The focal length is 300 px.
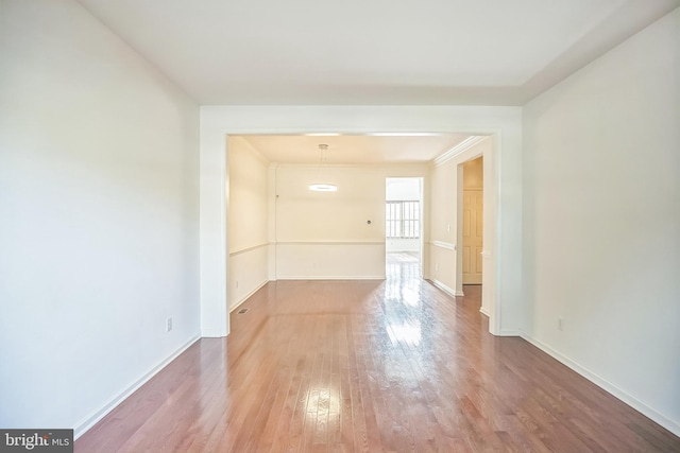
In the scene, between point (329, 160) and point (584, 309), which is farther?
point (329, 160)

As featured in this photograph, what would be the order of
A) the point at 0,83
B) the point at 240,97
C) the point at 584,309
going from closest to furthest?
the point at 0,83 → the point at 584,309 → the point at 240,97

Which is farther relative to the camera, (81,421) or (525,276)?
(525,276)

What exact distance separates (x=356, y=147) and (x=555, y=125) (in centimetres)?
289

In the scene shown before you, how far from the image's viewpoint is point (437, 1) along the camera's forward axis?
1788 mm

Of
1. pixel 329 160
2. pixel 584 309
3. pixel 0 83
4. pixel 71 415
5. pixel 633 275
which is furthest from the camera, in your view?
pixel 329 160

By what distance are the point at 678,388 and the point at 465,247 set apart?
14.9 feet

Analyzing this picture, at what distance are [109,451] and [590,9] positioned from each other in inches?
152

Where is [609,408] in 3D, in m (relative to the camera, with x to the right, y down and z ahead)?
(1.89, 1.28, 2.10)

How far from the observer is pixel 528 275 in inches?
131

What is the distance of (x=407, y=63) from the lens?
8.12 ft

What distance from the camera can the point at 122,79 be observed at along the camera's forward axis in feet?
7.18

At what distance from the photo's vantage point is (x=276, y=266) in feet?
22.4

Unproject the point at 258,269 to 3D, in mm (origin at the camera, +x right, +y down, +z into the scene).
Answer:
(-1626, 872, 6008)

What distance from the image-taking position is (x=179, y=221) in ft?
9.70

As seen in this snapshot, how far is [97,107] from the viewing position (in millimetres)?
1937

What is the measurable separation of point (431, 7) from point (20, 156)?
238cm

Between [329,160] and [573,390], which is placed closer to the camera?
[573,390]

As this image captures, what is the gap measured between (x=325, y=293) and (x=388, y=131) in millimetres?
3293

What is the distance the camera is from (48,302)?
1.62 meters

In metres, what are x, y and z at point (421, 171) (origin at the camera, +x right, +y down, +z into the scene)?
(1.84, -1.25, 6.79)

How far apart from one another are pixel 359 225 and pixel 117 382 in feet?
17.5

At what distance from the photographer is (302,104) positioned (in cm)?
335
